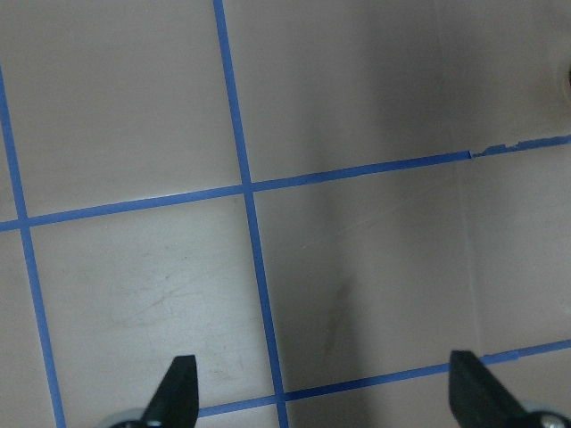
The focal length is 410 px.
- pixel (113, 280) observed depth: 17.8 in
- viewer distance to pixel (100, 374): 17.9 in
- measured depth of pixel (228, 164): 17.9 in
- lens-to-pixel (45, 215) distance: 17.4 in
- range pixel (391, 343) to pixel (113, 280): 12.6 in
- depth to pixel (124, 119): 17.5 in
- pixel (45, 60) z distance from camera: 17.2 in
